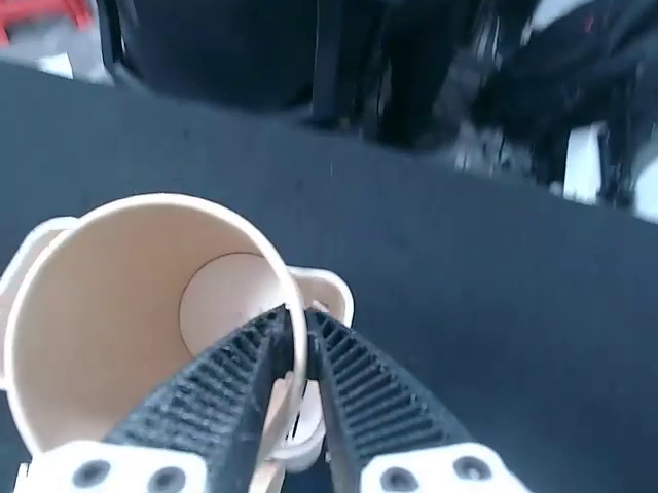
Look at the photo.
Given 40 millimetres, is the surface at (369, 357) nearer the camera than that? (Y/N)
N

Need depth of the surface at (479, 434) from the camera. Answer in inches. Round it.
12 inches

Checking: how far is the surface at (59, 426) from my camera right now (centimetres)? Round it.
14 centimetres

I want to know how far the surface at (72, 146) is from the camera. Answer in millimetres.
401 millimetres

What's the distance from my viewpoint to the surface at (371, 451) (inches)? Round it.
3 inches

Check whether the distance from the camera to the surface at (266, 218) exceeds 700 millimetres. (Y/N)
N

